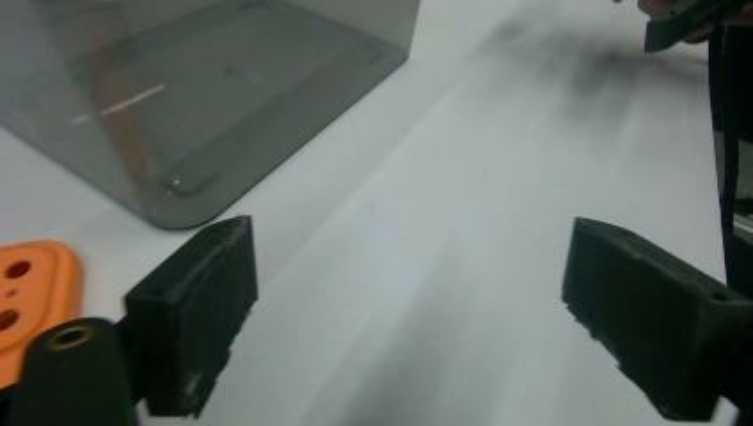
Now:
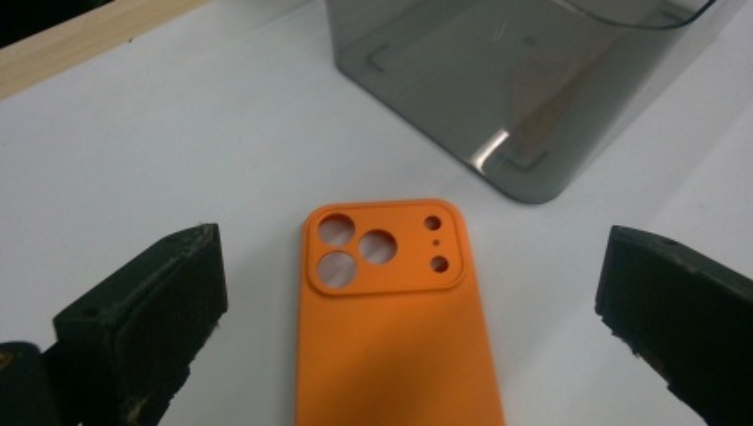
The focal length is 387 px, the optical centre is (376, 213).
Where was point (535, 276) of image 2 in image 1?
hidden
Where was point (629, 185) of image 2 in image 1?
[302, 196]
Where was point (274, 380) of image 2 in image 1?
out of view
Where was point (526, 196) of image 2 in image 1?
[176, 221]
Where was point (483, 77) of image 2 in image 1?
[41, 88]
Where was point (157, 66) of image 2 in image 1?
out of view
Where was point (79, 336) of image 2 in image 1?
on the gripper
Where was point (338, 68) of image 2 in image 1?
out of view
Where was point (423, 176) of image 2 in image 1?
[57, 217]
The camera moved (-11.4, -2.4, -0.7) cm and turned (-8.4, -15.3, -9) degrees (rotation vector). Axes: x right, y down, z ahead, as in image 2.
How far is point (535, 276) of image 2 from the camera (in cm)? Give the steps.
Match in image 1: hidden, so can't triangulate
Depth by eye ≈ 17.7 cm
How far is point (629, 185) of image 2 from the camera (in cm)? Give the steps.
Match in image 1: (302, 196)
Lens distortion: small
Corrected for the turn = (302, 196) rotated by (8.4, 15.3, 9) degrees = (414, 136)
Disparity in x = 414 − 629 = -215 px
Pixels from centre = 414 − 376 = 38 px
Depth = (focal length × move right − pixels from centre × move ahead) ÷ disparity = (387 × (-11.4) − 38 × (-0.7)) ÷ (-215) = (-4411.8 − (-26.6)) ÷ (-215) = -4385.2 ÷ (-215) = 20.4 cm
